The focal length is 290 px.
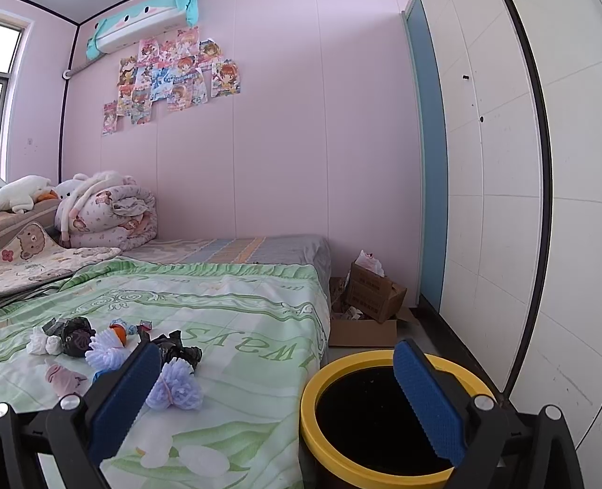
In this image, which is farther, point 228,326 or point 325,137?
point 325,137

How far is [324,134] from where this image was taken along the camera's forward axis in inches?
67.67

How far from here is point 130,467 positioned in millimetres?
174

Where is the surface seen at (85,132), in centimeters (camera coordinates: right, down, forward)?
(-184.4, -101.5, 186.4)

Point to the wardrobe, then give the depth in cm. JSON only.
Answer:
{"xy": [512, 188], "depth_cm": 74.9}

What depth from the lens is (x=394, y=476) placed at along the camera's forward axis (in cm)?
19.9

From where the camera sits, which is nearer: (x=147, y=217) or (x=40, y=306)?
(x=40, y=306)

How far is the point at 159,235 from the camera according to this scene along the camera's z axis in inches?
76.24

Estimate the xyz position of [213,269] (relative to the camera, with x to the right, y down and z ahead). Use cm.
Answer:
(-31.4, 8.8, 100.8)

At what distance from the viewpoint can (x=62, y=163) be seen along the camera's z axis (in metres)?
1.938

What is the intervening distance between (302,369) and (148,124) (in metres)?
2.101

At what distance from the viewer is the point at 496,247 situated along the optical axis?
86.9 centimetres

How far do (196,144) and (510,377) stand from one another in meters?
2.104

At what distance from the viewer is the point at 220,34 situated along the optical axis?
164.1 centimetres

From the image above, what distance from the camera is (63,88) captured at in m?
1.759

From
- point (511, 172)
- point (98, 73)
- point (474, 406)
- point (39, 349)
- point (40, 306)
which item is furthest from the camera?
point (98, 73)

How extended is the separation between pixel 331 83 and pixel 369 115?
320mm

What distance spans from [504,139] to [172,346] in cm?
108.7
